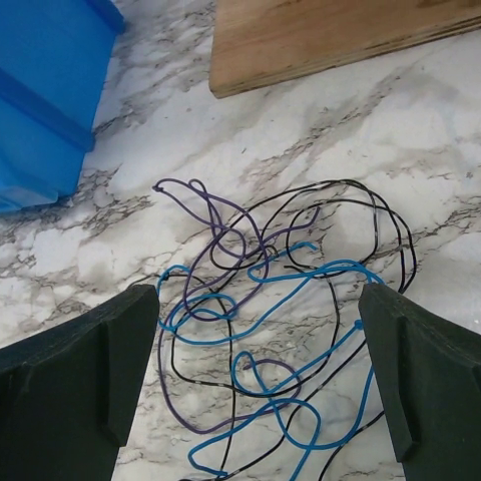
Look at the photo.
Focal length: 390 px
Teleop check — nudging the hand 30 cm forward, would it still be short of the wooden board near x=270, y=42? no
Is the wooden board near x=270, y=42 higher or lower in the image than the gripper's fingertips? higher
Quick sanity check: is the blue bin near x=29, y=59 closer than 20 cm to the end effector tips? no
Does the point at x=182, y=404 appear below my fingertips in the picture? yes
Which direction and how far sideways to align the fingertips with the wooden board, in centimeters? right 0.5 cm
